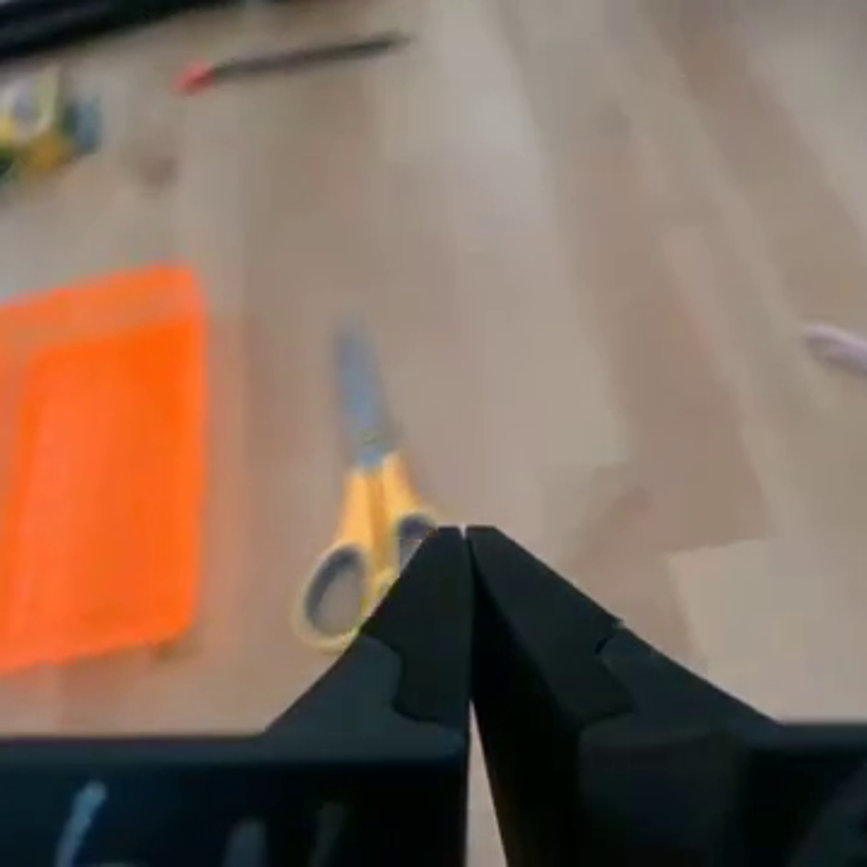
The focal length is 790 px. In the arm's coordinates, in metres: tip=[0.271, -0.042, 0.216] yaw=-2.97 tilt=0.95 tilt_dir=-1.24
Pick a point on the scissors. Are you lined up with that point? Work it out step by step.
Scissors: pixel (386, 526)
Where the gripper would land if it went straight down: (551, 803)
Gap right in the image ≈ -0.063 m
Gap up in the image ≈ 0.121 m
Image right, in the arm's axes = (cos(yaw), sin(yaw)) = (cos(-2.97), sin(-2.97)) = (-0.985, -0.171)
Image up, in the arm's axes = (-sin(yaw), cos(yaw)) = (0.171, -0.985)
Move = gap right · image right + gap up · image up = -0.063 · (-0.985, -0.171) + 0.121 · (0.171, -0.985) = (0.083, -0.108) m
Target = tip + move = (0.271, -0.042) + (0.083, -0.108) = (0.354, -0.150) m
Length of the move = √(0.083² + (-0.108)²) = 0.136 m
Lined up (within 0.02 m)? 0.136 ≥ 0.02, so no
